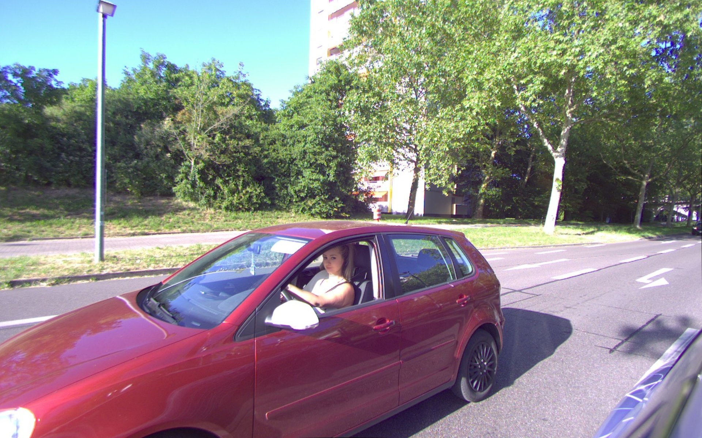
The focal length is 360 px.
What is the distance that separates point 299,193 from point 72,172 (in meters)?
11.4

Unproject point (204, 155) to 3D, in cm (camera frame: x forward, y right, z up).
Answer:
(1895, -740, 297)

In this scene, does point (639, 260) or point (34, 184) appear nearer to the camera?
point (639, 260)

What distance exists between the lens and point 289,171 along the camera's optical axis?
73.4 feet

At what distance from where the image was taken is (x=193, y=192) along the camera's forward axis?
62.5ft

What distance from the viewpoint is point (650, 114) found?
72.9 feet

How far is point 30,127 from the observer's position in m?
17.4

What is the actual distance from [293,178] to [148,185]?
7.70m

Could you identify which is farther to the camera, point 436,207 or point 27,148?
point 436,207

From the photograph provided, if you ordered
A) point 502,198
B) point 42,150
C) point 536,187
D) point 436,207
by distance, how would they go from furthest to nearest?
point 436,207 > point 536,187 > point 502,198 > point 42,150

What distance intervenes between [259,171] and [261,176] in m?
3.77

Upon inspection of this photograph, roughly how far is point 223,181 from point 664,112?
27.5m

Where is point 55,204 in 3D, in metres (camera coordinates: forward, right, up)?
(16.13, -12.92, 0.45)

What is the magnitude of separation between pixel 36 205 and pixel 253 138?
1138 cm

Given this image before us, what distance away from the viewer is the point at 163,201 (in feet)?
61.0

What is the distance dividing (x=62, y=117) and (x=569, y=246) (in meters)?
27.7

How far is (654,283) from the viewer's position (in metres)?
8.46

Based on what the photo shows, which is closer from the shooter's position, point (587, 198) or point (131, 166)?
point (131, 166)

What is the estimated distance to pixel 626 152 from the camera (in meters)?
37.9

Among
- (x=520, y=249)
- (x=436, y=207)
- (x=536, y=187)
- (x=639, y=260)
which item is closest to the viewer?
(x=639, y=260)

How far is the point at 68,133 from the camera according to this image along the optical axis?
18412mm

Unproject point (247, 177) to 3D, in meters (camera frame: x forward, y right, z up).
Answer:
(21.08, -5.73, 2.08)

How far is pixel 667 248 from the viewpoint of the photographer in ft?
57.8
